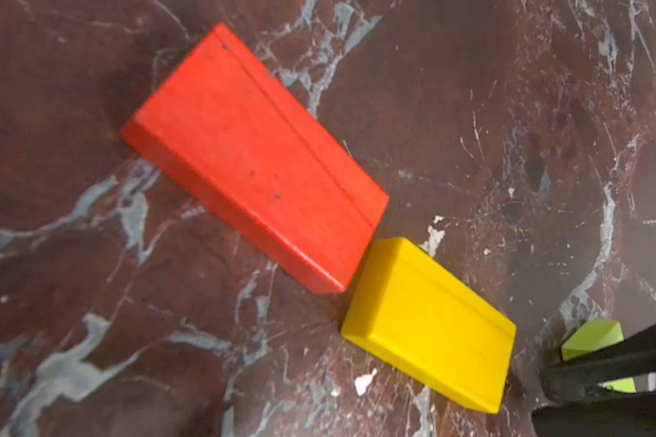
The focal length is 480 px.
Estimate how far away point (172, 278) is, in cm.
10.7
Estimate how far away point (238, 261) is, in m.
0.12
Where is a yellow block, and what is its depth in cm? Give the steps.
Location: (420, 321)
Endpoints: (409, 374), (461, 283)
Size in pixels = sqrt((461 - 409)**2 + (374 - 283)**2) = 105 px
True size ~ 3.0 cm
Distance = focal length * true size / size in pixels = 480 * 3.0 / 105 = 13.7 cm
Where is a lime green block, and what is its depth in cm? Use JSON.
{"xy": [604, 329], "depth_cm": 21.2}
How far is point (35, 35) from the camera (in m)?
0.10
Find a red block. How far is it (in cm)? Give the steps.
Location: (222, 129)
Endpoints: (169, 77), (365, 250)
Size in pixels = sqrt((365 - 169)**2 + (250 - 77)**2) = 261 px
True size ~ 5.9 cm
Distance = focal length * true size / size in pixels = 480 * 5.9 / 261 = 10.9 cm
